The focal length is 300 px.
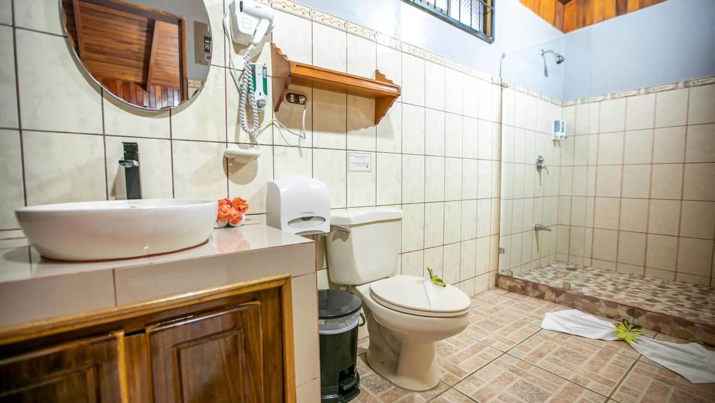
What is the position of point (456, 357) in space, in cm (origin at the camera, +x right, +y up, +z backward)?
(52, -82, -160)

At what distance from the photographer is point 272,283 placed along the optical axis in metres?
0.85

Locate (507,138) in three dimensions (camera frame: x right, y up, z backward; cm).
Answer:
(125, 52, -254)

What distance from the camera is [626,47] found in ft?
8.56

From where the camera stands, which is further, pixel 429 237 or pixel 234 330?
pixel 429 237

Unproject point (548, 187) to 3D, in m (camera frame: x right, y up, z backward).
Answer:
(1.77, 0.13, -2.80)

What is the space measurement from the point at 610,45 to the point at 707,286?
2.10 metres

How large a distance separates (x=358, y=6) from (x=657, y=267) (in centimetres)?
309

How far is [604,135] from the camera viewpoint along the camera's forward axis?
2.77 m

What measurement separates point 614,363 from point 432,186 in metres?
1.32

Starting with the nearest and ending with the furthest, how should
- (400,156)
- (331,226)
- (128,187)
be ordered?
1. (128,187)
2. (331,226)
3. (400,156)

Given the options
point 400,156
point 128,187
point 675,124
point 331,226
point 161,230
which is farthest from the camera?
point 675,124

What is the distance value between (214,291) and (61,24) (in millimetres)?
997

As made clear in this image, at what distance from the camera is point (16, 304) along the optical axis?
0.56 meters

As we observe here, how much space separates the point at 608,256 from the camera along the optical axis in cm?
278

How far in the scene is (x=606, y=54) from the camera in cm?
272

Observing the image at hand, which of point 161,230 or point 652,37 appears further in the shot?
point 652,37

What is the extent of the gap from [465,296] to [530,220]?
1.75 metres

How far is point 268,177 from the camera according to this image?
4.52ft

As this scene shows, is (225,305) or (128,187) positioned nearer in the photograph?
(225,305)

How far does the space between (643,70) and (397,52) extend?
229cm

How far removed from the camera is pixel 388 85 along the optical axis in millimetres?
1557

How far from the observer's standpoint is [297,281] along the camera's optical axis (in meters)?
0.90
